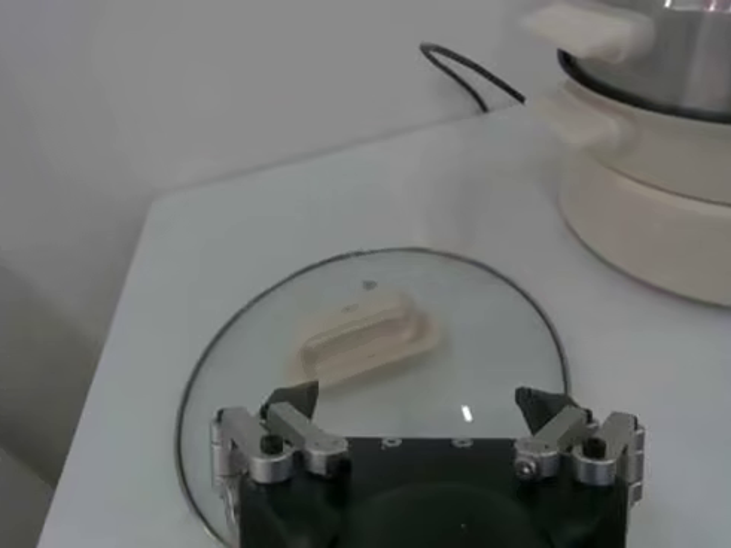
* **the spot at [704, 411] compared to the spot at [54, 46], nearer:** the spot at [704, 411]
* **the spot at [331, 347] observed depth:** 13.2 inches
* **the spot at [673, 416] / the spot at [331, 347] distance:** 8.6 inches
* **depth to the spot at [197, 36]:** 21.7 inches
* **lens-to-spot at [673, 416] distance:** 11.2 inches
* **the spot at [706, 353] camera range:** 12.3 inches
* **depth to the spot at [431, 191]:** 21.0 inches
